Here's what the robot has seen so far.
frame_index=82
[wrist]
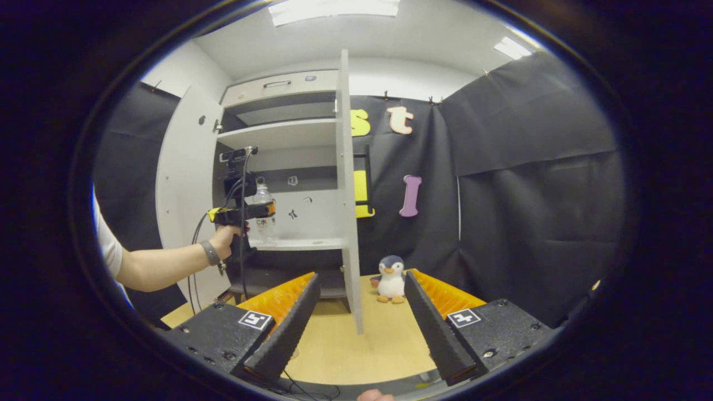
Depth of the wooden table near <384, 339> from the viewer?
418 millimeters
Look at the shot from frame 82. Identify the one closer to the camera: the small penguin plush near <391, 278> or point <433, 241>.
the small penguin plush near <391, 278>
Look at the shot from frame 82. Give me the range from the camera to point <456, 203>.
1089 millimeters
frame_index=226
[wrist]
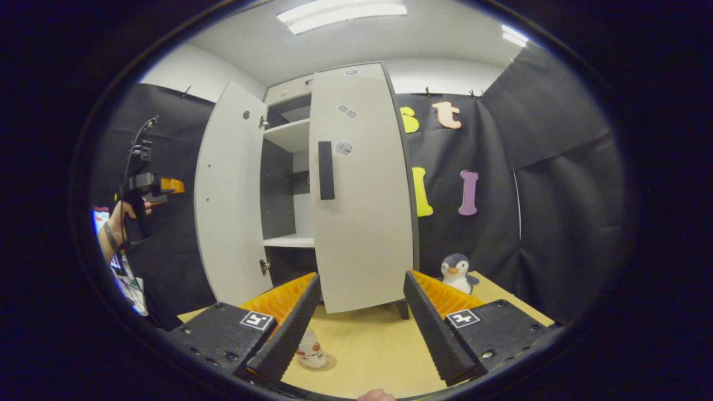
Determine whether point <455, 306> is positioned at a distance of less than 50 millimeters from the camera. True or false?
false
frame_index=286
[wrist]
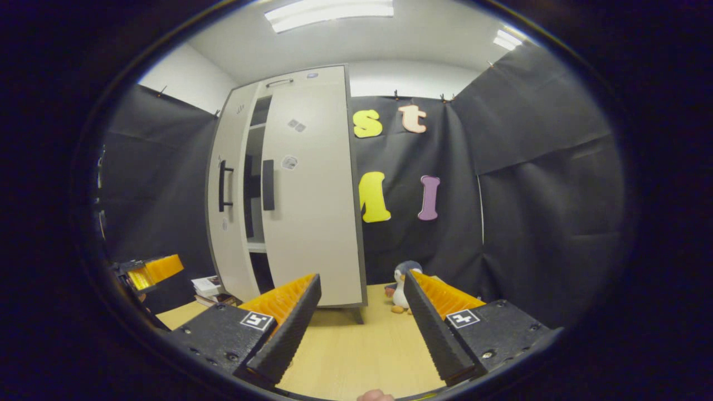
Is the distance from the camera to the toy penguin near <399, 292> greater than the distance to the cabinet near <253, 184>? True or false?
false
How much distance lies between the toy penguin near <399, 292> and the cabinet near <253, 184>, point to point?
855 millimeters
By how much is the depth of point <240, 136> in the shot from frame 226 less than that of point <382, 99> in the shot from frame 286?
585 millimeters
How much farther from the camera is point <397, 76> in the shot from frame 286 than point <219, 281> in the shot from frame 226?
744 millimeters
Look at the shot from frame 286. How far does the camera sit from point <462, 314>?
66 millimeters
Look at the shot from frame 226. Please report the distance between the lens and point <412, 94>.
979 millimeters
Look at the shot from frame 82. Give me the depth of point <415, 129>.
1064 millimeters
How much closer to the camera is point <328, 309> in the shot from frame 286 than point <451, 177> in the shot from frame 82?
449 millimeters
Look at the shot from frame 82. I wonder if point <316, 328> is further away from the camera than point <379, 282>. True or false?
false
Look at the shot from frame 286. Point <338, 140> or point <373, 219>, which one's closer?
point <338, 140>
